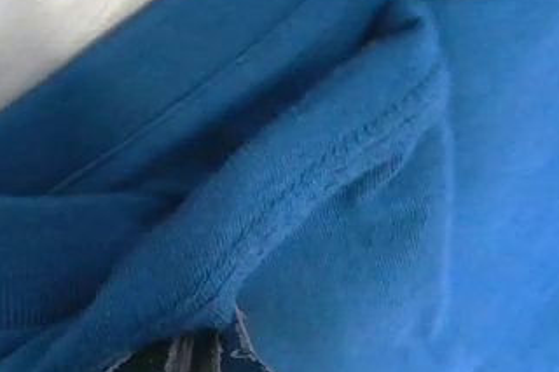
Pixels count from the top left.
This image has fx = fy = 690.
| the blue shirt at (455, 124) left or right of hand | right |
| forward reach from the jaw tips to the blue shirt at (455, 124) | 5 cm |
